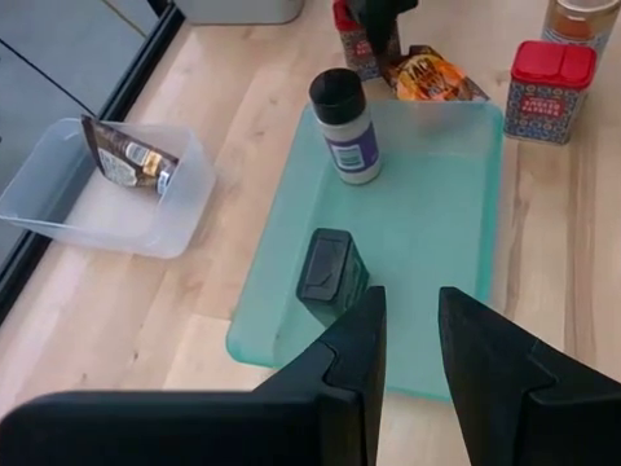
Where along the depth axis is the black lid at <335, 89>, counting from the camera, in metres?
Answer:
About 0.339 metres.
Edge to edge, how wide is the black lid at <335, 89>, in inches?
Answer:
Looks like 1.6 inches.
